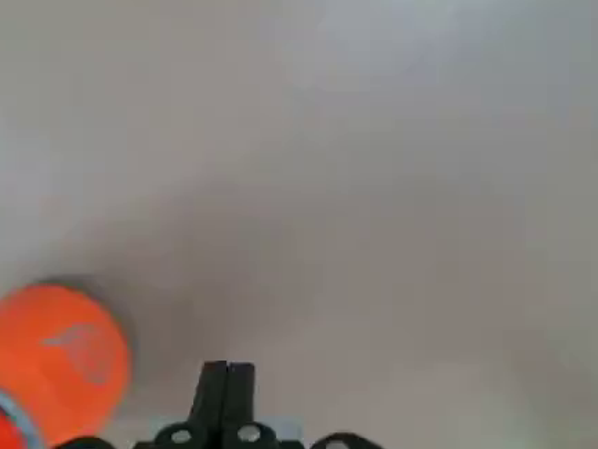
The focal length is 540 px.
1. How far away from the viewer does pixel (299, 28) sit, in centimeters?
54.7 cm.
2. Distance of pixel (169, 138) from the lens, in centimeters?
56.8 cm.
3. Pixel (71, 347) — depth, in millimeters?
530 mm.
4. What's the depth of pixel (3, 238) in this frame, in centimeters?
58.9 cm.
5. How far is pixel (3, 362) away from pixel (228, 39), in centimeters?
37.7 cm.
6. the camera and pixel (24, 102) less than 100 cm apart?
Yes.
